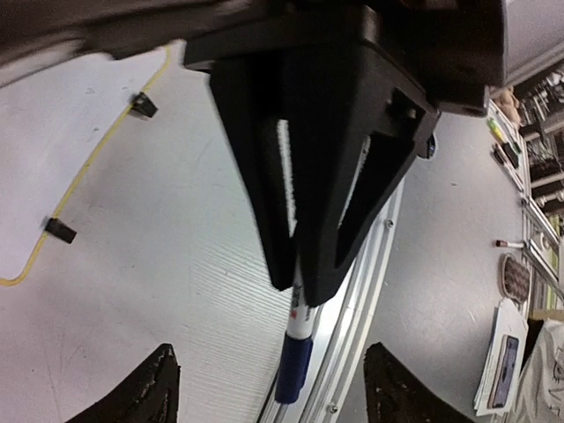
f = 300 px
Q1. What left-right shift would put the TCP in line with the marker at (298, 343)? Use a full sentence.
A1. Seen from the wrist camera, the marker at (298, 343) is offset from the fingertips by 0.9 centimetres right.

Q2. side-to-side offset of the yellow strip at (32, 260) from fingertips
Use a full sentence.
A2. The arm's lateral step to align the jaws with the yellow strip at (32, 260) is 22.4 centimetres left.

